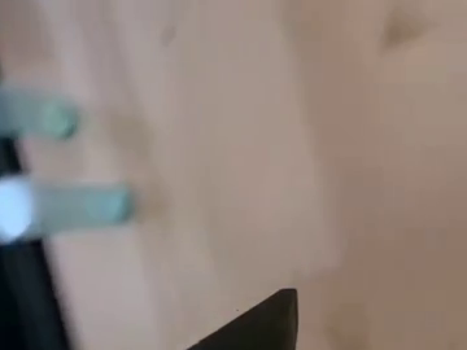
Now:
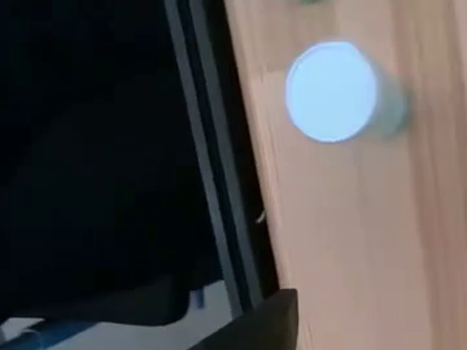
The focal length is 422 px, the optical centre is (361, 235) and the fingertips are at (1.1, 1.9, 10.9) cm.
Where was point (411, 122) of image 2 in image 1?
[138, 215]
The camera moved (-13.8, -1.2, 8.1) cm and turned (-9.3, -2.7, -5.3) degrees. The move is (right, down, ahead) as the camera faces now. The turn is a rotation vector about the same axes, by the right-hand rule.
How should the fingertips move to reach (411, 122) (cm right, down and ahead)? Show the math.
In image 1: (138, 215)
Lens distortion: small
With the camera's turn undone = (138, 215) rotated by (9.3, 2.7, 5.3) degrees = (164, 127)
Parallax in x = 164 - 411 = -247 px
Pixels from centre = 164 - 361 = -197 px
Depth = (focal length * move right - pixels from centre * move ahead) / parallax = (422 * (-13.8) - (-197) * 8.1) / (-247) = (-5823.6 - (-1595.7)) / (-247) = -4227.9 / (-247) = 17.1 cm
Right of the camera = (x - centre x) * depth / focal length = (411 - 361) * 17.1 / 422 = 2.0 cm
Down from the camera = (y - centre y) * depth / focal length = (122 - 235) * 17.1 / 422 = -4.6 cm
From the fingertips = (right, down, depth) - fingertips = (2.0, -4.6, 17.1) - (1.1, 1.9, 10.9) = (0.9, -6.5, 6.2) cm
If I closed now, would that point be between the fingertips? no
